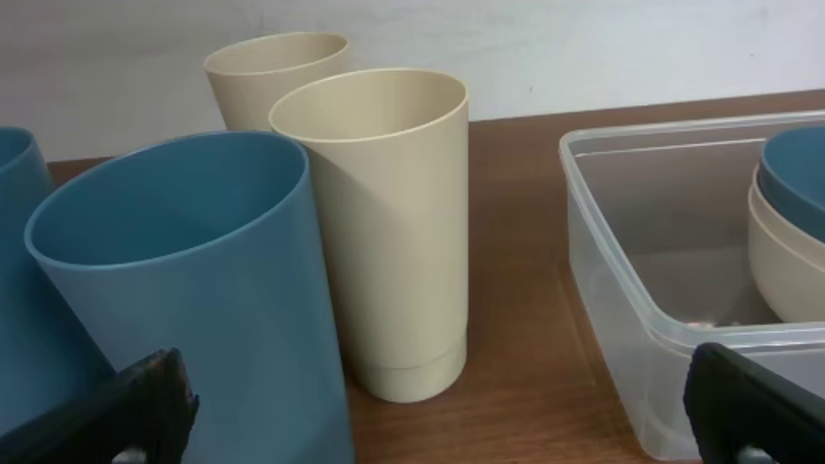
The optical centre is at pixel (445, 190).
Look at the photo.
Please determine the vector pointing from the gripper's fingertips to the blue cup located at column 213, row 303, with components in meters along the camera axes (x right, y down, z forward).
(-0.075, 0.003, 0.073)
